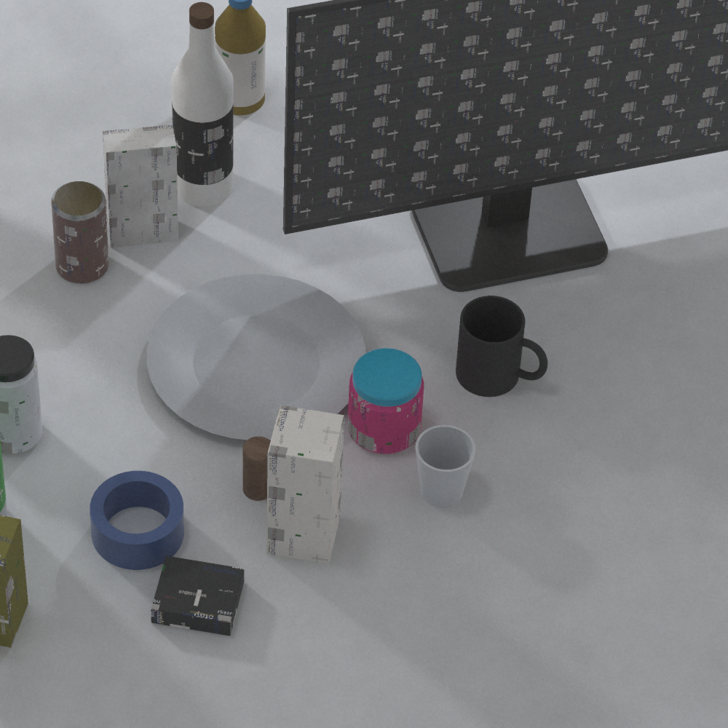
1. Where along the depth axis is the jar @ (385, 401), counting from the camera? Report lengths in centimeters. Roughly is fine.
342
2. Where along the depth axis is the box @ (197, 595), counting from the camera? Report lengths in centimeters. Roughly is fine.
332
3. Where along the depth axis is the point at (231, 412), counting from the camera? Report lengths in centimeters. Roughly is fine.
352
